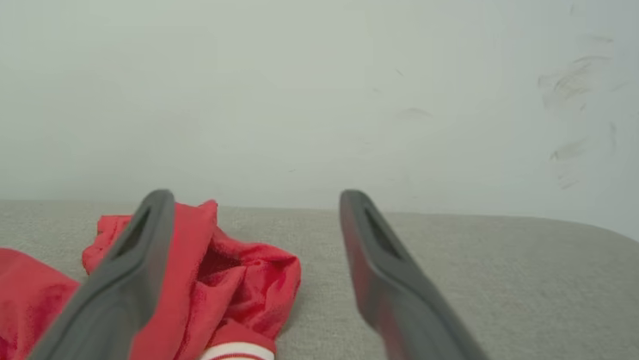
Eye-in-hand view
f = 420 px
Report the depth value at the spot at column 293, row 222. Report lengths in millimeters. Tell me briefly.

Roughly 433 millimetres.

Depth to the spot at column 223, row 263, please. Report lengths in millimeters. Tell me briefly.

Approximately 316 millimetres.

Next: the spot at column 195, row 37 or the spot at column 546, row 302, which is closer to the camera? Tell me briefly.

The spot at column 546, row 302 sits closer.

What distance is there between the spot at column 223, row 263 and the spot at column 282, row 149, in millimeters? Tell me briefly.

It comes to 303 millimetres.

